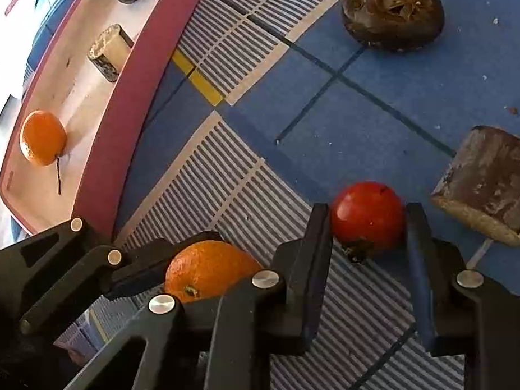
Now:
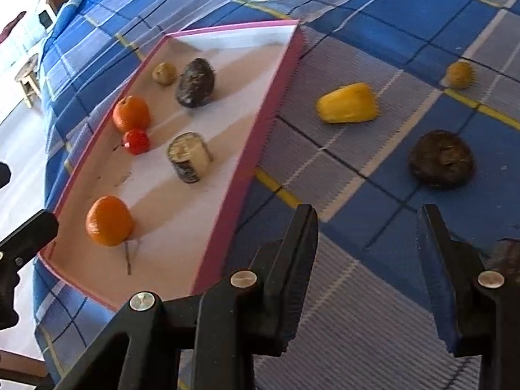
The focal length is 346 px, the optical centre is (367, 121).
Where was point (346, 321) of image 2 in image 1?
[240, 249]
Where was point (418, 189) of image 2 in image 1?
[359, 53]
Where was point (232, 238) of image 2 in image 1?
[136, 138]
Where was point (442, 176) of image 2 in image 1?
[392, 30]
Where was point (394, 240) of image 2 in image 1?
[316, 128]
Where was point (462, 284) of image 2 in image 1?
on the gripper
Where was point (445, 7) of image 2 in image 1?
out of view
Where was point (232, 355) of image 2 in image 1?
on the gripper
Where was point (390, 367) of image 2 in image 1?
hidden
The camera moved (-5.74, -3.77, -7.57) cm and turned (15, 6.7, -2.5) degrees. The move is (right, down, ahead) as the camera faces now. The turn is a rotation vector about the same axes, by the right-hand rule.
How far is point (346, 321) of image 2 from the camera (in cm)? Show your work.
In image 1: (240, 249)
Lens distortion: too large to triangulate
Depth ≈ 18.1 cm
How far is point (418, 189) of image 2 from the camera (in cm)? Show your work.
In image 1: (359, 53)
Lens distortion: small
With the camera's turn undone = (359, 53) rotated by (-15, -6.7, 2.5) degrees = (319, 143)
Shift in x = 319 − 418 = -99 px
Pixels from centre = 319 − 367 = -48 px
Depth = (focal length × move right − pixels from centre × move ahead) ÷ shift = (346 × (-5.74) − (-48) × (-7.57)) ÷ (-99) = (-1986.04 − 363.36) ÷ (-99) = -2349.4 ÷ (-99) = 23.7 cm
